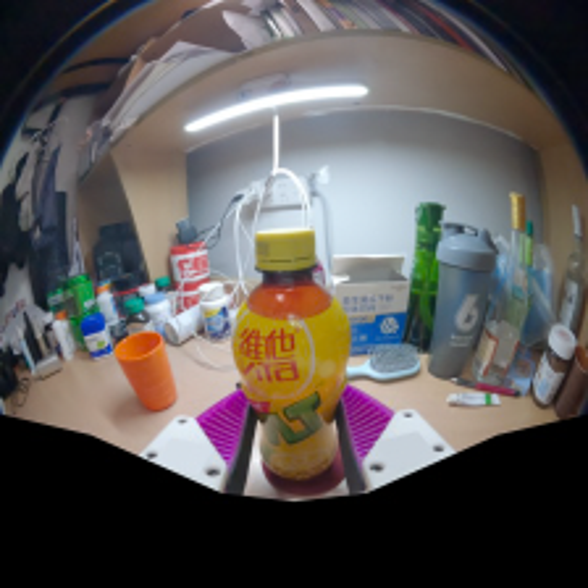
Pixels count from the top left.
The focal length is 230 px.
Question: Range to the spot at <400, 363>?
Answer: 30.4 centimetres.

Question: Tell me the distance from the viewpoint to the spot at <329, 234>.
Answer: 57.4 centimetres.

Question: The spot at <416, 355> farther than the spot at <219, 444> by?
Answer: 23.2 centimetres.

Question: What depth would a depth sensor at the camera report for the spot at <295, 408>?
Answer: 9.4 centimetres.

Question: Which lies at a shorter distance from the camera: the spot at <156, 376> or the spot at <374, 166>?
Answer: The spot at <156, 376>.

